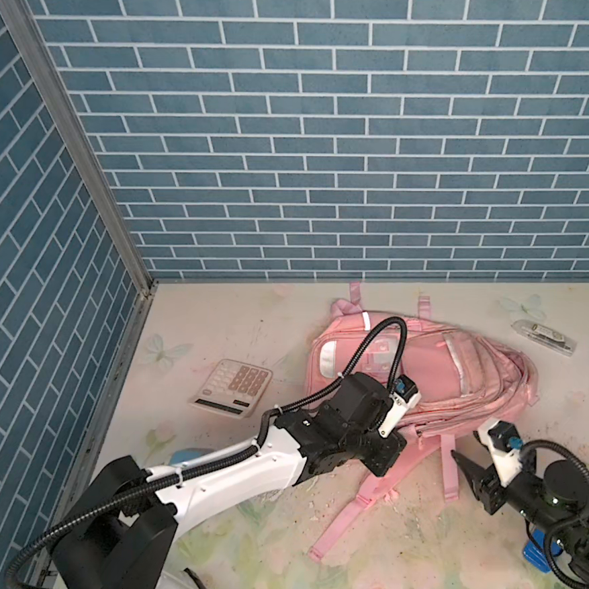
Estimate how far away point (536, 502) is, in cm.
66.4
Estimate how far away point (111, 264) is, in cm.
113.5
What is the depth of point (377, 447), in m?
0.739
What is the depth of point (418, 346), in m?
1.021
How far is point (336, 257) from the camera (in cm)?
122.2
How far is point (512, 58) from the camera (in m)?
0.863
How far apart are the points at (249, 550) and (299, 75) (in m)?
0.833
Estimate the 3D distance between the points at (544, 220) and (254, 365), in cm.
73.1
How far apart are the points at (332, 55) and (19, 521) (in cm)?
94.4
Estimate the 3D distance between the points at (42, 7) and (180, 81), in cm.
22.3
